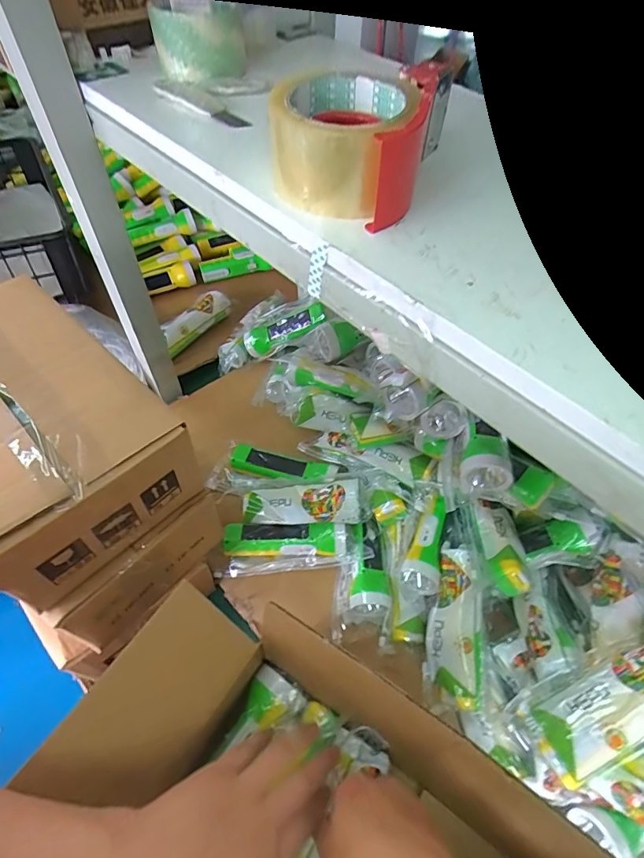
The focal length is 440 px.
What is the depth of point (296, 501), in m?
0.607
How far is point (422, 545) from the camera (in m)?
0.551
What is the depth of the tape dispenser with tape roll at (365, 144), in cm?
31.3
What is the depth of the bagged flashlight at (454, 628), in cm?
51.8
